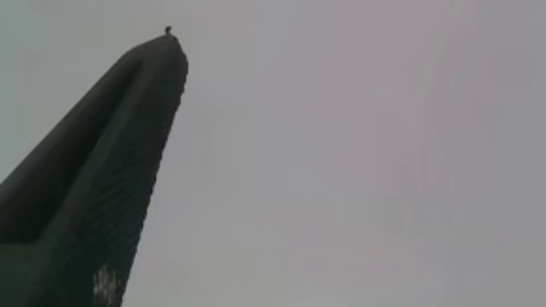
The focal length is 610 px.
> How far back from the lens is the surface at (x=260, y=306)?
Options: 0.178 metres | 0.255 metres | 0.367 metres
0.255 metres
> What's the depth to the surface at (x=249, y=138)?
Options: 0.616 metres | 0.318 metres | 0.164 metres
0.318 metres
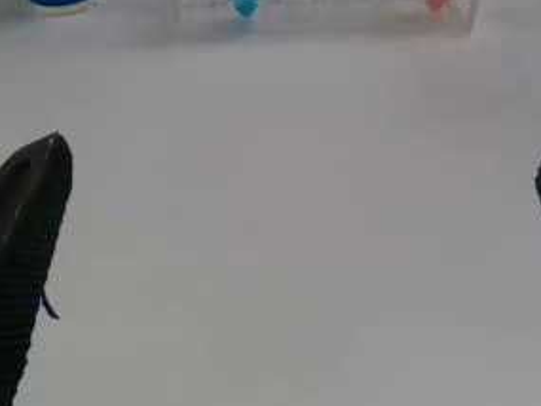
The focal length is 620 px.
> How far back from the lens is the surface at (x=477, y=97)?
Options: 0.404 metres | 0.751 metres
0.404 metres
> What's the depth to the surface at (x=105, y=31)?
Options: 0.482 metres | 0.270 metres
0.482 metres
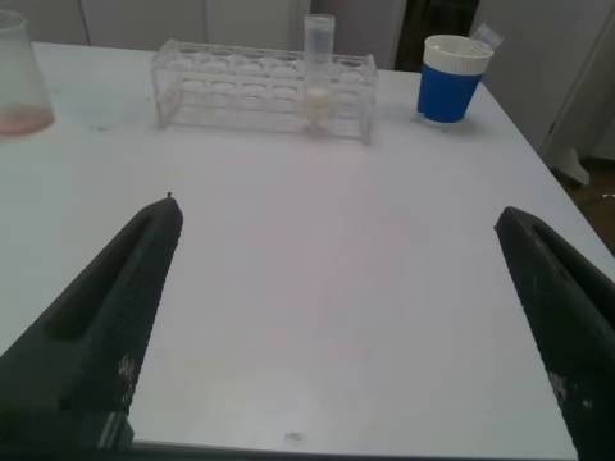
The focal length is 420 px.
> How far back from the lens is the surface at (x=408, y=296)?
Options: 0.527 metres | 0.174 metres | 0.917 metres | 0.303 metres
0.303 metres
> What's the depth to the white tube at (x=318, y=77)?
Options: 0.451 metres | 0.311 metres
0.451 metres
